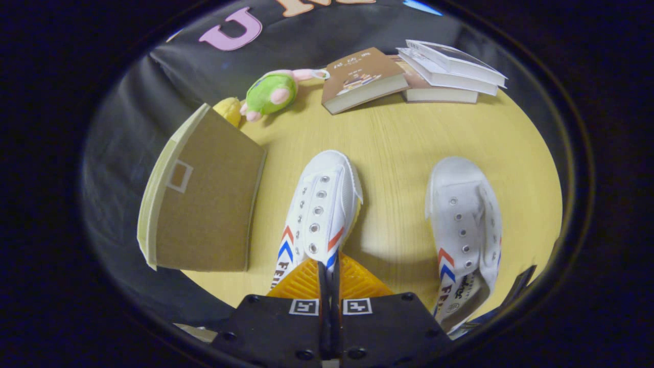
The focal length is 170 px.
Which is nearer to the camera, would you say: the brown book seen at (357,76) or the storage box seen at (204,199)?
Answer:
The storage box
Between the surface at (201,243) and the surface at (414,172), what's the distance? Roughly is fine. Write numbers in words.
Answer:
Twelve inches
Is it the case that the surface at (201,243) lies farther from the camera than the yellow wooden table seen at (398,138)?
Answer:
No
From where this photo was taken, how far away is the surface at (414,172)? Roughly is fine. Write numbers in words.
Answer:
Eight inches
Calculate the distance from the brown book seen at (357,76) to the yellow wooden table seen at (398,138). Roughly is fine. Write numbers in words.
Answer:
Seven inches
